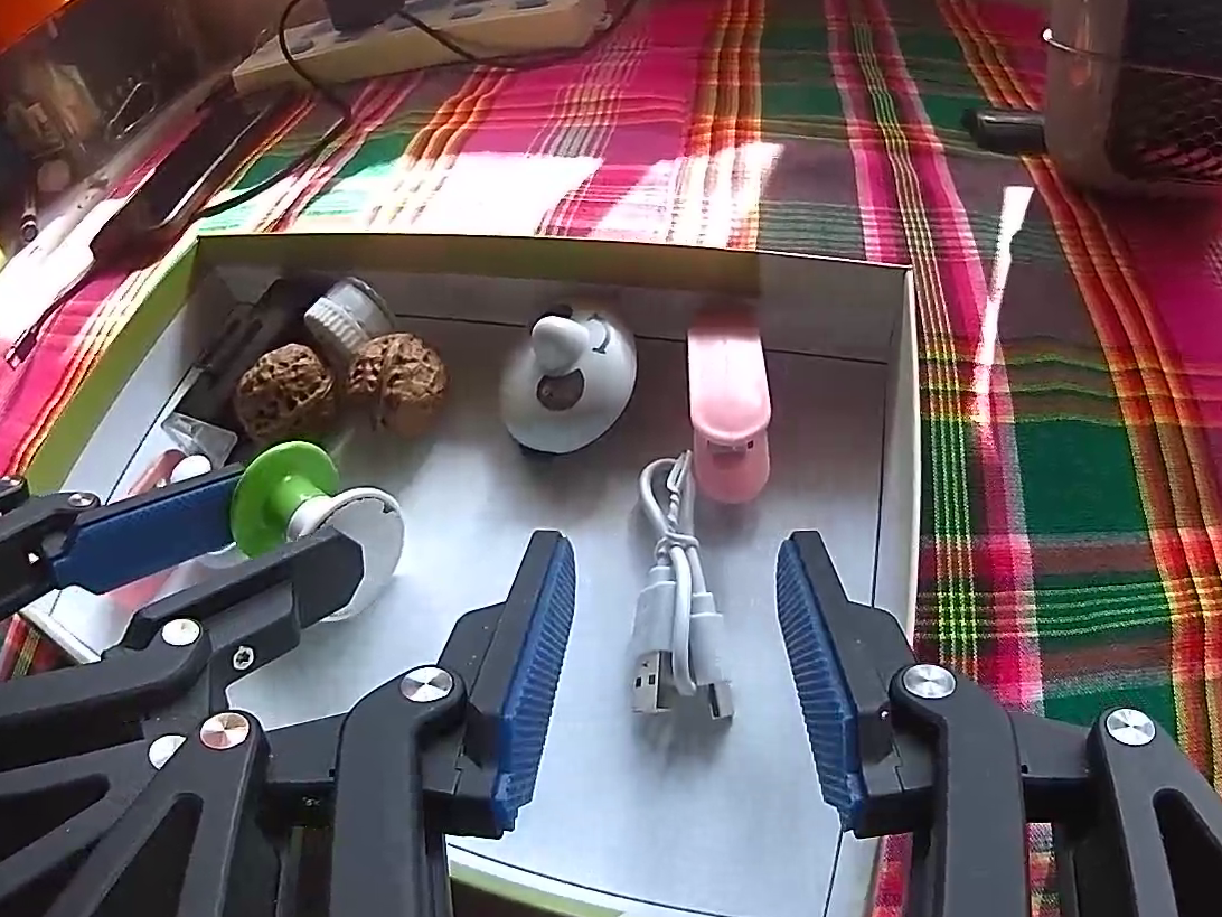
**Question:** Along whichever side is longest, how long is the pink holder near (726, 363)? Tell me briefly.
**Answer:** The object referred to as the pink holder near (726, 363) is roughly 0.048 m long.

**Question:** How much is the width of the pink holder near (726, 363)? Tell me briefly.
**Answer:** The pink holder near (726, 363) has a width of 0.018 m.

**Question:** Find the distance between the pink holder near (726, 363) and the camera. Tell me briefly.
**Answer:** The estimated depth of the pink holder near (726, 363) from the camera is 0.158 m.

**Question:** How far would I have to move to get from the box near (688, 829) to the pink holder near (726, 363) in a straight line? Tell me briefly.
**Answer:** The 3D distance between the box near (688, 829) and the pink holder near (726, 363) comes to 0.102 m.

**Question:** What depth would a depth sensor at the camera report for the box near (688, 829)? Tell me briefly.
**Answer:** The distance between the lens and the box near (688, 829) is 0.115 m.

